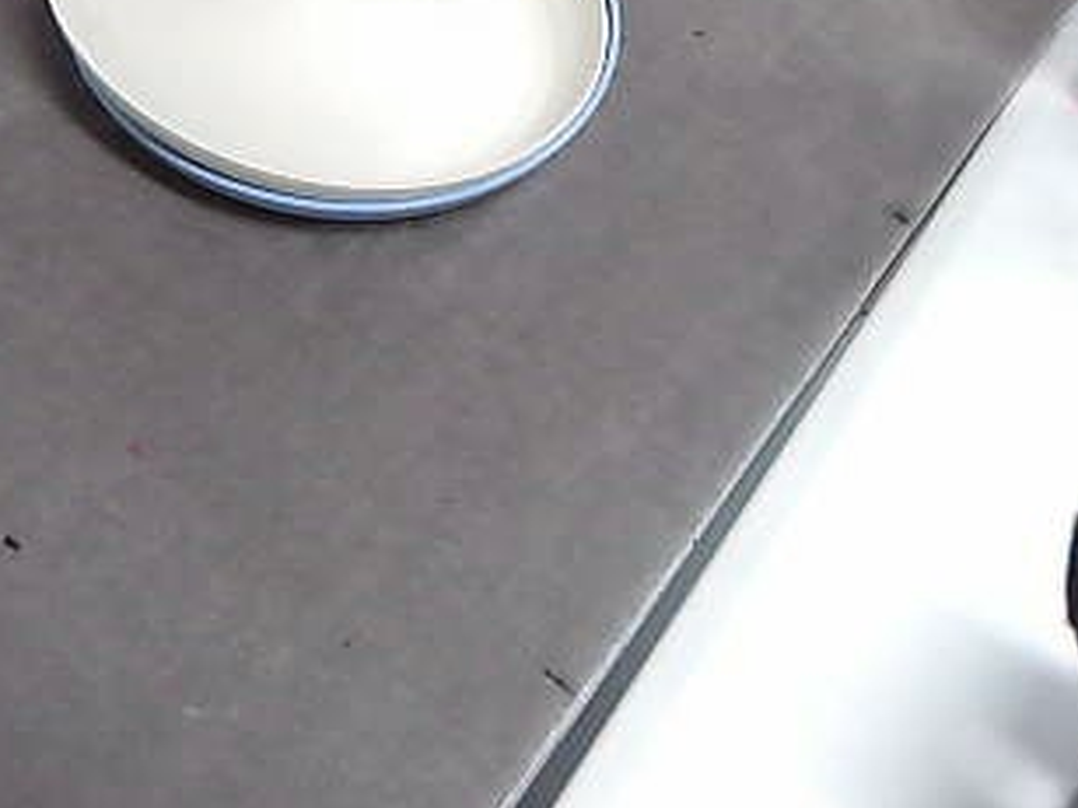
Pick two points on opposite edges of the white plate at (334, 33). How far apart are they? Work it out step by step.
True span ≈ 20.0 cm
Edges: (54, 3), (614, 3)
Span in pixels = 614 - 54 = 560 px
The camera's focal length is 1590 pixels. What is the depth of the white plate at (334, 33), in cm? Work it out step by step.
Distance from the camera = focal length * true span / span in pixels = 1590 * 20.0 / 560 = 56.8 cm
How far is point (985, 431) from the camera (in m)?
0.520
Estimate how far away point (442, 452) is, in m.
0.490
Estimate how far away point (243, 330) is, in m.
0.507
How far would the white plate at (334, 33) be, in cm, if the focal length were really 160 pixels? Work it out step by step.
Distance from the camera = focal length * true span / span in pixels = 160 * 20.0 / 560 = 5.7 cm
